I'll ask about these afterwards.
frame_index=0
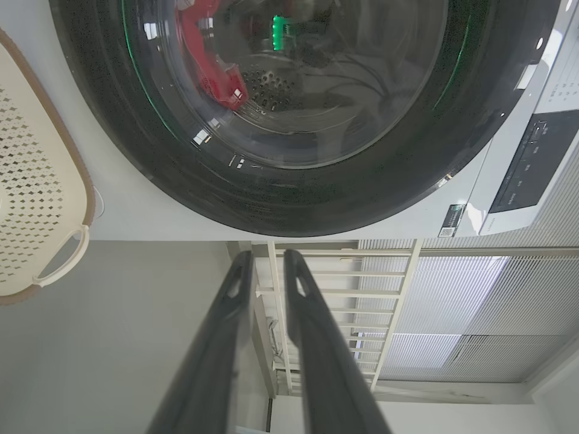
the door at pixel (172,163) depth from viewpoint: 37.8 cm
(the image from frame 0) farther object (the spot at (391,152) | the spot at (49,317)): the spot at (49,317)
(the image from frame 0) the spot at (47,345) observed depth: 48.7 cm
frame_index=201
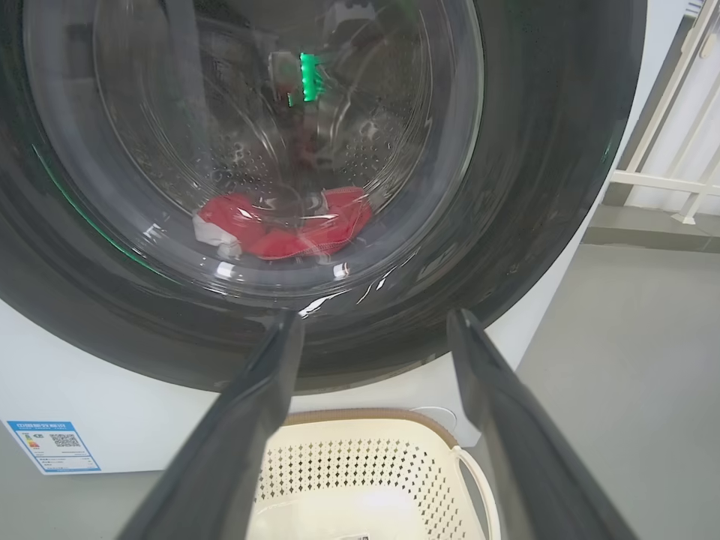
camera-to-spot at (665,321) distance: 95.1 cm
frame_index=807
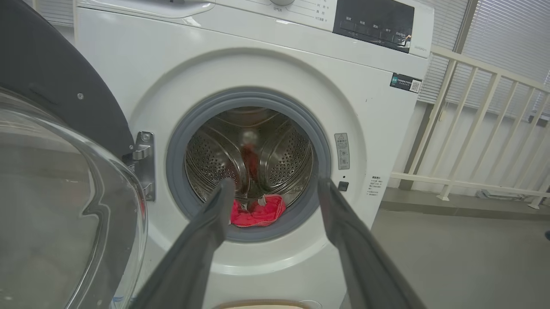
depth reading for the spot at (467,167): 162.9 cm
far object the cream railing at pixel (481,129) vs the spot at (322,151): the cream railing at pixel (481,129)
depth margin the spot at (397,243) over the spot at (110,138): 84.1 cm
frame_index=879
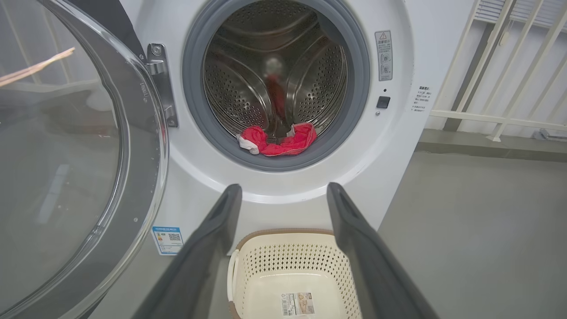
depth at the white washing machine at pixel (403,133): 43.3 cm
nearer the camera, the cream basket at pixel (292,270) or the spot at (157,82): the spot at (157,82)
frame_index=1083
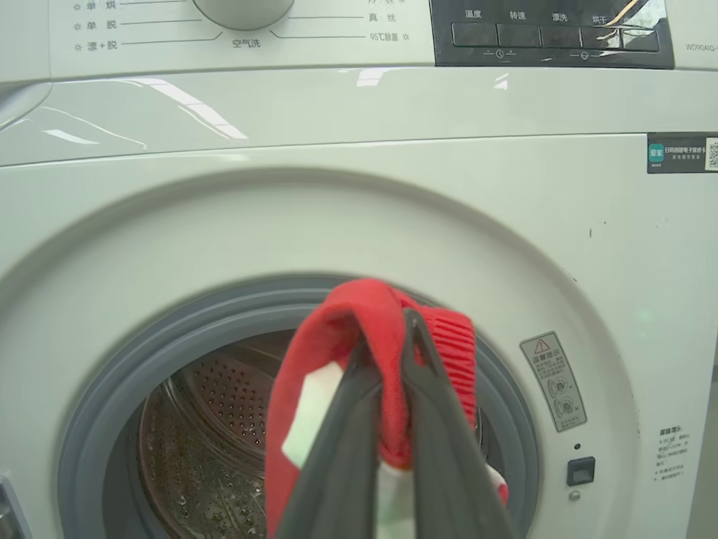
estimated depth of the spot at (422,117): 19.7 cm
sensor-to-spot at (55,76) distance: 18.5 cm
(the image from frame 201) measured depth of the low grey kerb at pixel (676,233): 136.1 cm
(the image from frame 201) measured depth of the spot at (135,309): 30.6 cm
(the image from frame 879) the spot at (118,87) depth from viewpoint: 22.6 cm
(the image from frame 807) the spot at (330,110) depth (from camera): 40.6 cm
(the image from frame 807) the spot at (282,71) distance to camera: 37.0 cm
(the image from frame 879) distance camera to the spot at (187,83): 37.0 cm
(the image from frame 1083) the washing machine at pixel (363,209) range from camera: 21.4 cm
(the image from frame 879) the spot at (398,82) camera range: 39.5 cm
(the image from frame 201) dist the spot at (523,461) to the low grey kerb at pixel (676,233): 179.6 cm
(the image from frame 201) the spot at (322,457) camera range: 46.3 cm
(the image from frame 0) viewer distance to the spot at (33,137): 38.5 cm
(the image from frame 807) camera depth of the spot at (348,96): 38.5 cm
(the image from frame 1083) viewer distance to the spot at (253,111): 19.3 cm
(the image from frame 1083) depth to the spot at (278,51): 19.0 cm
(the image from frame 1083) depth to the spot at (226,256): 21.7 cm
